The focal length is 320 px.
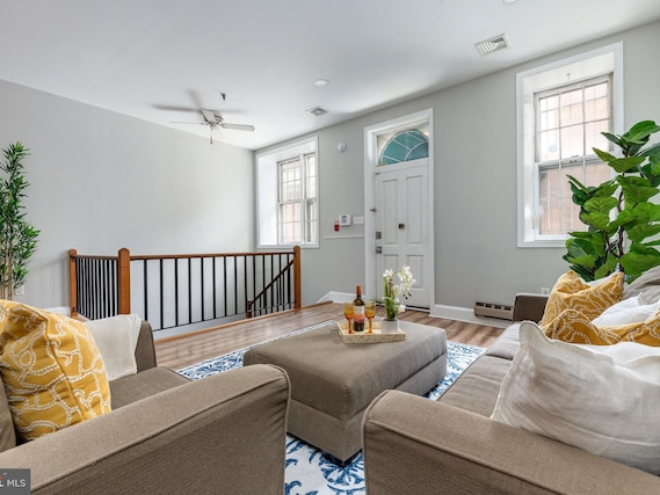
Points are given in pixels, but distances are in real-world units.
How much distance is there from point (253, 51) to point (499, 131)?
8.89 feet

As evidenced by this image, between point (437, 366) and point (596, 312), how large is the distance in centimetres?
90

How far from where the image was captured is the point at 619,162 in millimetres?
2197

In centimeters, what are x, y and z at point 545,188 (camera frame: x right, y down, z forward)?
(229, -63, 349)

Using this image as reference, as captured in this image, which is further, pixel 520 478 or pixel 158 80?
pixel 158 80

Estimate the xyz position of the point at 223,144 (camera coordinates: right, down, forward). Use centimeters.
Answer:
(-191, -184, 566)

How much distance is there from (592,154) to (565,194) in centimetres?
42

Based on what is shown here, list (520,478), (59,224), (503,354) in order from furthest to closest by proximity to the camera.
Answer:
1. (59,224)
2. (503,354)
3. (520,478)

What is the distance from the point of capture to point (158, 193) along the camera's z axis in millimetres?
4836

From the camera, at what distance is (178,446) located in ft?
2.19

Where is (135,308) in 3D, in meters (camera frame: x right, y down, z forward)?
(-2.83, 0.89, 4.57)

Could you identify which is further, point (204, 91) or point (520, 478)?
point (204, 91)

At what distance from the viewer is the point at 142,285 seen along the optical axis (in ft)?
15.5

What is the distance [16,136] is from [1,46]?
1.08m

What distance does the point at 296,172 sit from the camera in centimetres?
592

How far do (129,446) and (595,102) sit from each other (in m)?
4.41

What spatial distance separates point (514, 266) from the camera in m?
3.50

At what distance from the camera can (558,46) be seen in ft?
10.4

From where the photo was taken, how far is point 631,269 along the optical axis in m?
2.12

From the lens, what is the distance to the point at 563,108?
3422 mm

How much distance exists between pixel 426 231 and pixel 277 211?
3.05 m

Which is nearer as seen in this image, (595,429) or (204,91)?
(595,429)

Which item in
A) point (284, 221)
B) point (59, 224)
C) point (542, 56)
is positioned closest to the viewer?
point (542, 56)
